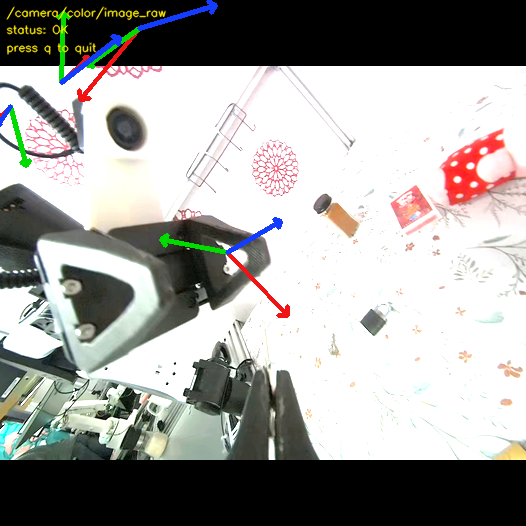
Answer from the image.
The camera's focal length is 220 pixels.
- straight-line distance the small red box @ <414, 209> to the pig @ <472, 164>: 101 millimeters
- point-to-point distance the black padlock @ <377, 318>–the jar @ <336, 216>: 223 millimeters
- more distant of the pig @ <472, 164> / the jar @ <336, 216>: the jar
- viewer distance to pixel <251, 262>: 126 millimeters
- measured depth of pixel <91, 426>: 1081 millimeters
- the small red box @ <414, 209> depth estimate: 366 millimeters
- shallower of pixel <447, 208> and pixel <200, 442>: pixel <447, 208>
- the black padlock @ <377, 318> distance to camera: 338 millimeters
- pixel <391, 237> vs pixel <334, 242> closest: pixel <391, 237>
